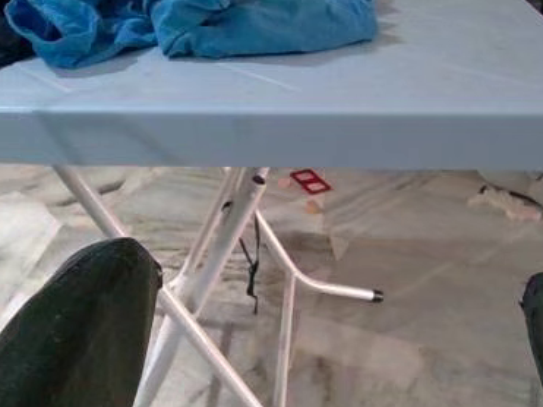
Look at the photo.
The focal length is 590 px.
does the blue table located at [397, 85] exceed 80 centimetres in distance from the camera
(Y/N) N
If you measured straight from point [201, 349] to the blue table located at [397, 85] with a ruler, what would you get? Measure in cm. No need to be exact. 49 centimetres
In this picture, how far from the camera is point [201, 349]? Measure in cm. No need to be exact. 76 centimetres
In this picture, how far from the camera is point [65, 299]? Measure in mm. 74 millimetres
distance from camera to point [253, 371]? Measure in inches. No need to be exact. 46 inches
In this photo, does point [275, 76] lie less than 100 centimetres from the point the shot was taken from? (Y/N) Y
